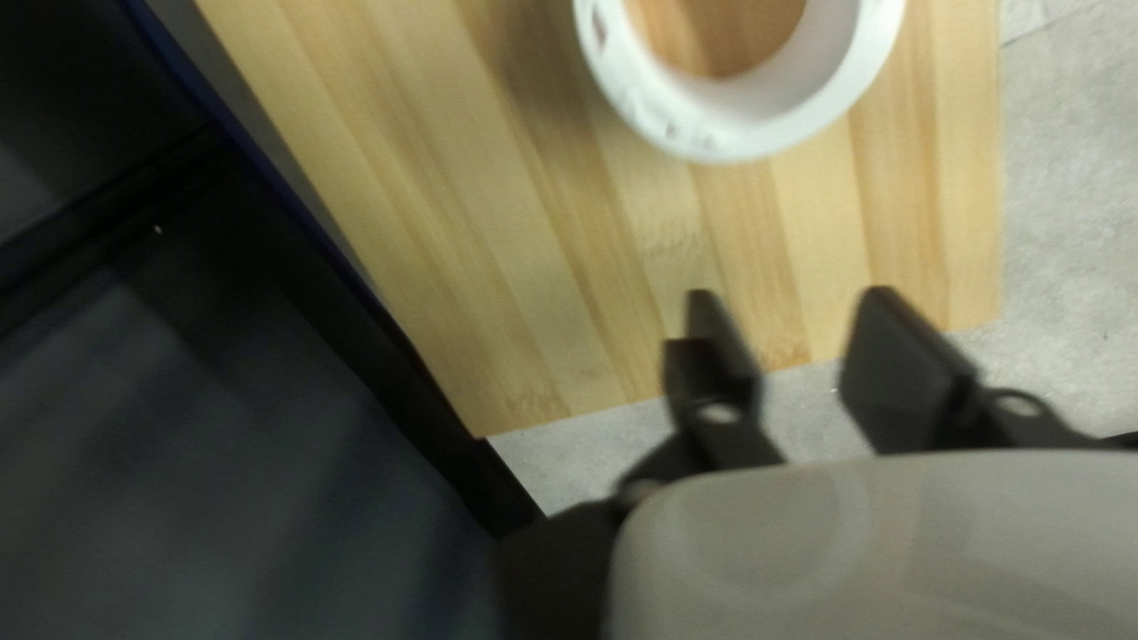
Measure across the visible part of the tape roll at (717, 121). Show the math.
Actual size ≈ 5.6 cm
Edge pixels: (598, 81), (872, 81)
Apparent size = 872 - 598 = 274 px
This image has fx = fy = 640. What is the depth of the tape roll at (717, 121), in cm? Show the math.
Distance from the camera = focal length * actual size / apparent size = 640 * 5.6 / 274 = 13.1 cm
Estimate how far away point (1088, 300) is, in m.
0.376
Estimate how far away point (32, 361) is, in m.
0.305
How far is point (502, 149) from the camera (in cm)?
18.4
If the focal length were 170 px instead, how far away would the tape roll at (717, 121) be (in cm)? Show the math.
Distance from the camera = focal length * actual size / apparent size = 170 * 5.6 / 274 = 3.5 cm
